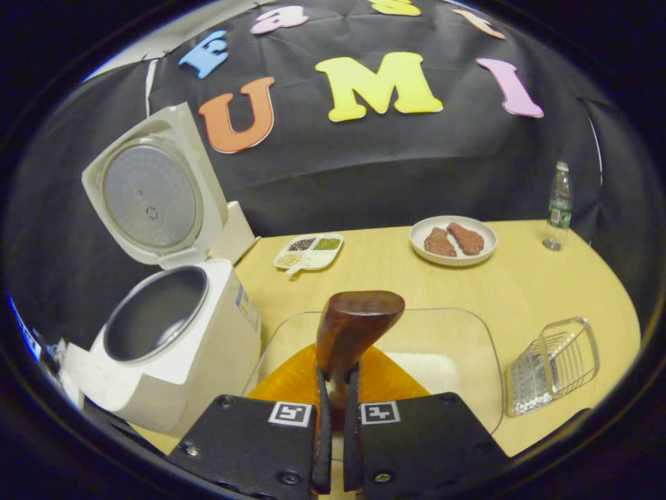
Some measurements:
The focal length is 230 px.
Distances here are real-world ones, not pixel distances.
[request] How long would a straight line from the point at (256, 333) to the point at (459, 126) be?
[reply] 75.3 centimetres
[request] Find the distance between the point at (302, 342) and the camera.
[reply] 30.3 centimetres
[request] Straight-line distance, the point at (374, 256) to the point at (322, 272)?
[reply] 12.4 centimetres
[request] distance from camera to the point at (459, 126)?
[reply] 48.0 centimetres
[request] From where this photo was taken, how far away is the point at (374, 256)?
[reply] 49.2 centimetres
[request] What's the depth to the point at (235, 113)?
[reply] 59.0 centimetres
